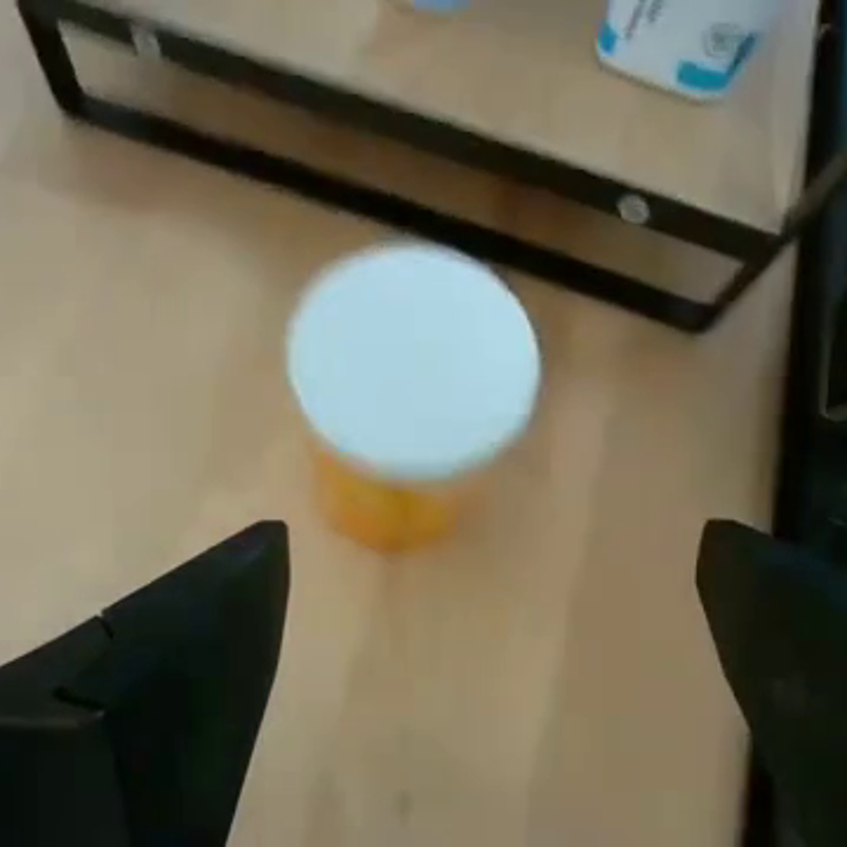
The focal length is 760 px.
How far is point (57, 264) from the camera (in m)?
0.21
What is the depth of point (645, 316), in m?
0.23
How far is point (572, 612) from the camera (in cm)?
18.8
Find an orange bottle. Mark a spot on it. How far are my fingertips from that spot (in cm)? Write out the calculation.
Where the fingertips would meet: at (491, 563), depth ≈ 11.0 cm
Orange bottle: at (412, 403), depth ≈ 13.2 cm
Ahead = object depth - fingertip depth = 13.2 - 11.0 = 2.2 cm
Right of the fingertips ≈ -1.1 cm
Down from the fingertips ≈ -2.4 cm
Distance = √(ahead² + right² + down²) = √(2.2² + (-1.1)² + (-2.4)²) = 3.4 cm
